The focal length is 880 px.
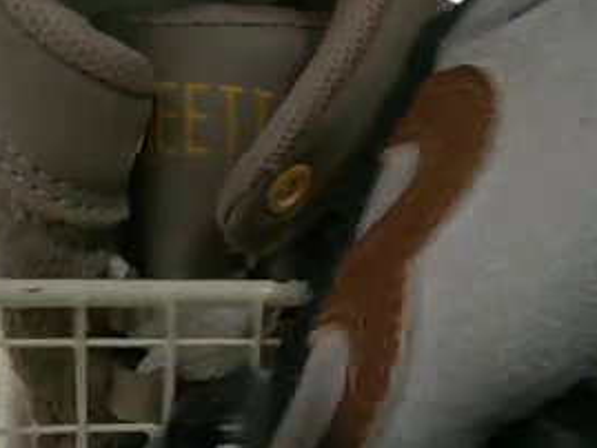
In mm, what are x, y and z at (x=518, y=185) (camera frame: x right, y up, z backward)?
(20, 3, -81)

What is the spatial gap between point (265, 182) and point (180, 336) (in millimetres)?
27

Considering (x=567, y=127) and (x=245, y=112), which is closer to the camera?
(x=567, y=127)

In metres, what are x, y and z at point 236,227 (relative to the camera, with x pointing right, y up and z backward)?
(-0.009, -0.001, -0.130)

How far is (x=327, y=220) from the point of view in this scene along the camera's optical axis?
0.448 feet

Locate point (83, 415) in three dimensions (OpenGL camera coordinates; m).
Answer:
(-0.032, -0.028, -0.127)

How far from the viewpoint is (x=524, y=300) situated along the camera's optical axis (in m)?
0.077

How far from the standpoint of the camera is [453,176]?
0.291 feet

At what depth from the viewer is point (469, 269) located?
3.14 inches

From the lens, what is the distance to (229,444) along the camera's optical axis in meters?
0.081

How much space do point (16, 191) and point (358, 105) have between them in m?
0.051

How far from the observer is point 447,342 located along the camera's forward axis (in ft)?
0.259

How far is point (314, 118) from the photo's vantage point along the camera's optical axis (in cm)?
12.8

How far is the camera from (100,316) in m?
0.134

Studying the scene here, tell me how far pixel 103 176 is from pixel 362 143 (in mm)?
38

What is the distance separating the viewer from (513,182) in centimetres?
8.2

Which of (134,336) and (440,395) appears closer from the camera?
(440,395)

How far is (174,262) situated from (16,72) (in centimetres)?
3.5

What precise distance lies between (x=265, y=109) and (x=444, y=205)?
51 mm

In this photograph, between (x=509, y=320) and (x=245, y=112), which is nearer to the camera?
(x=509, y=320)

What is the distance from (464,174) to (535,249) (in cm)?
1.3
